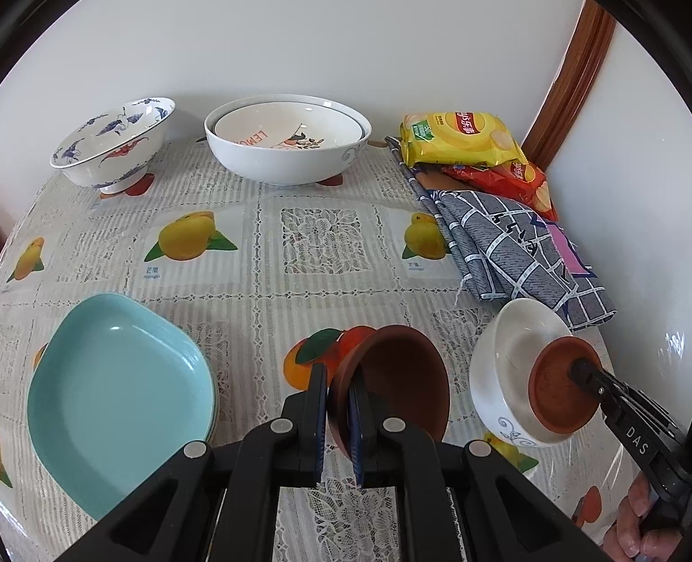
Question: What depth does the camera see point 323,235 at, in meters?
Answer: 0.267 m

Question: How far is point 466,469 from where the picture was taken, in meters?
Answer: 0.056 m

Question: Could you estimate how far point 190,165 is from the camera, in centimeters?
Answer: 30.7 cm

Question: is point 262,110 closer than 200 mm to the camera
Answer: no

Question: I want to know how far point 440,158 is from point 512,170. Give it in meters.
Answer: 0.141 m

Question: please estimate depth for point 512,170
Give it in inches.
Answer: 14.5 in

